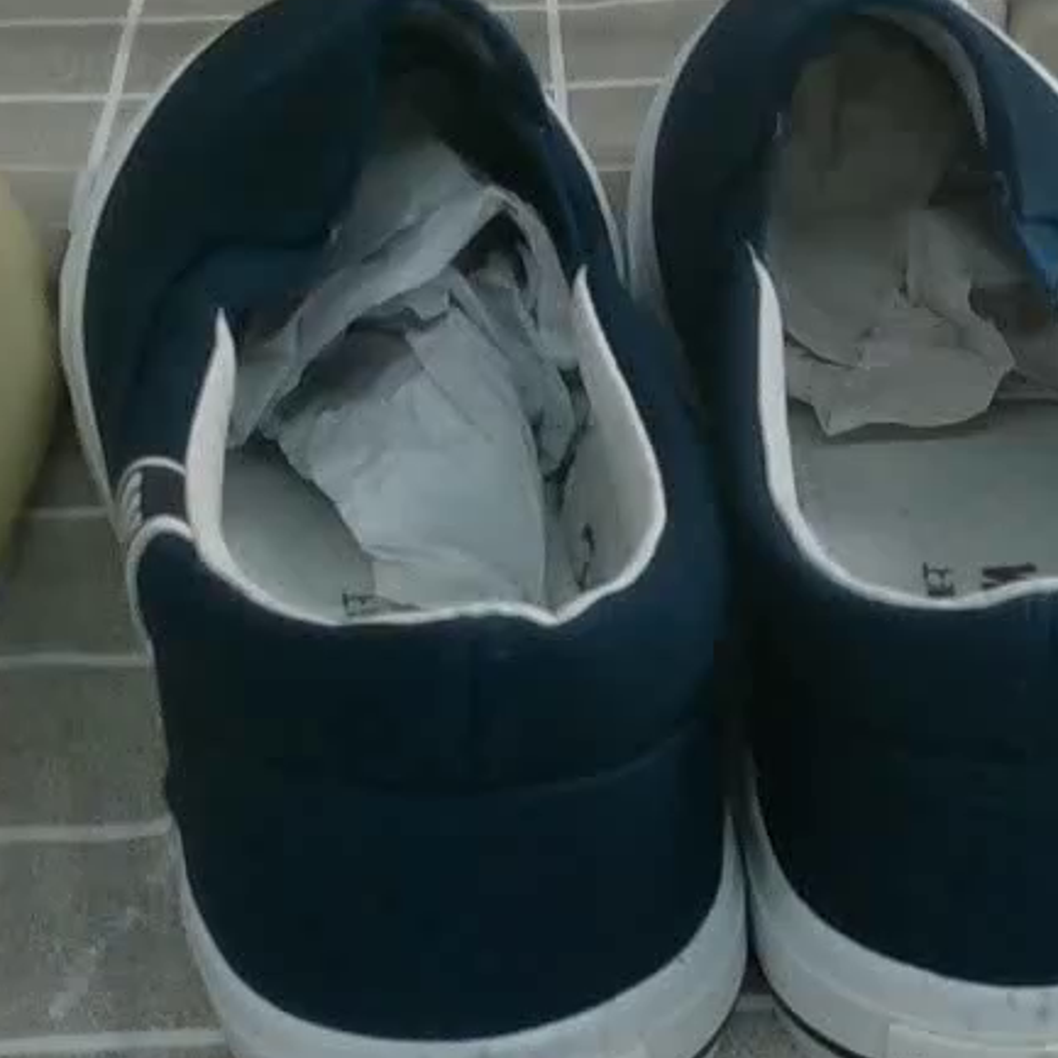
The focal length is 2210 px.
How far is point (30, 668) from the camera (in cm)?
35.1
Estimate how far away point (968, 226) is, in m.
0.32
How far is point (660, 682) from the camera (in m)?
0.24
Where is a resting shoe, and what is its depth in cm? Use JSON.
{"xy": [392, 458], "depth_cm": 30.1}
